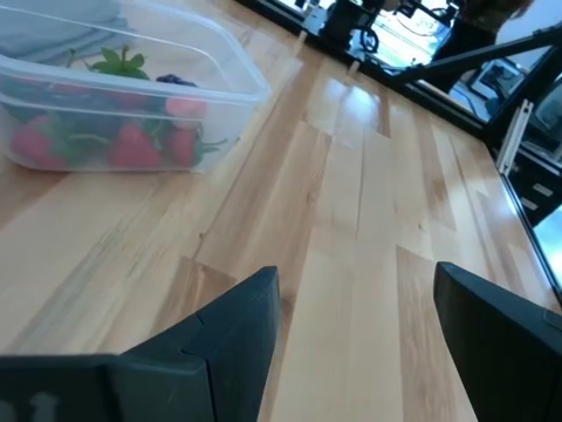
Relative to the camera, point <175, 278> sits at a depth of 0.245m.
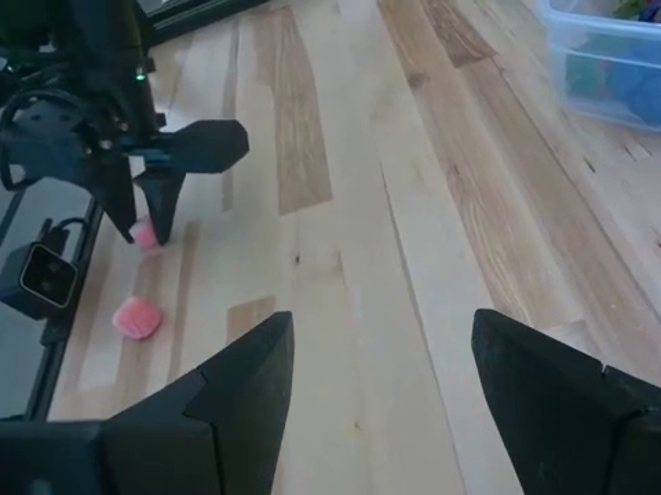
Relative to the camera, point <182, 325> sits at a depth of 0.332m.
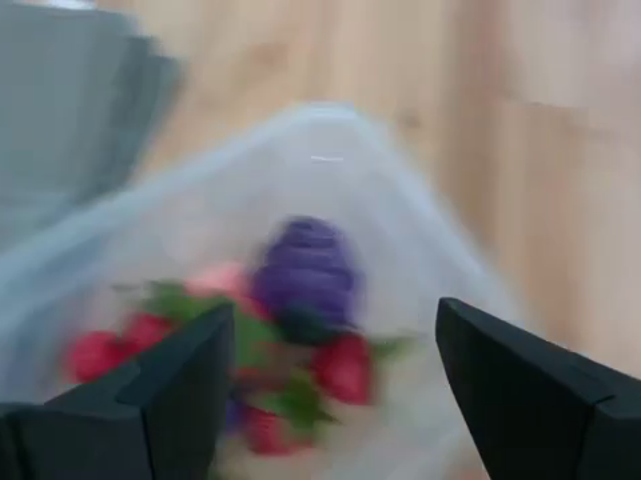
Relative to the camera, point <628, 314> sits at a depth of 0.236m.
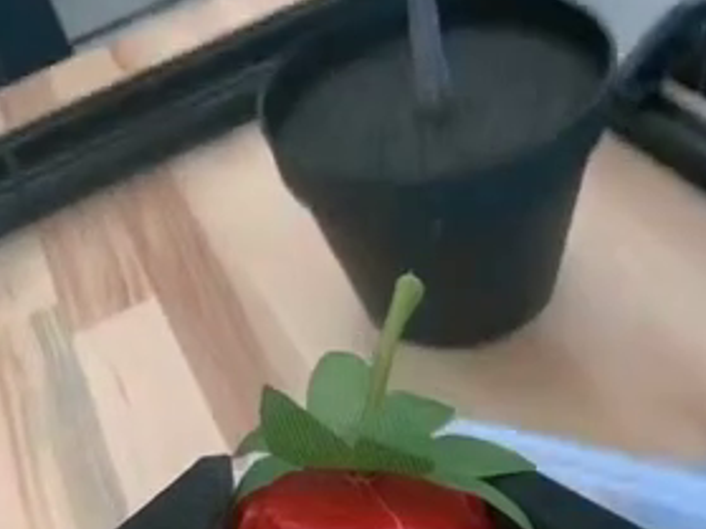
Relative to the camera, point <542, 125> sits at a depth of 0.283m.
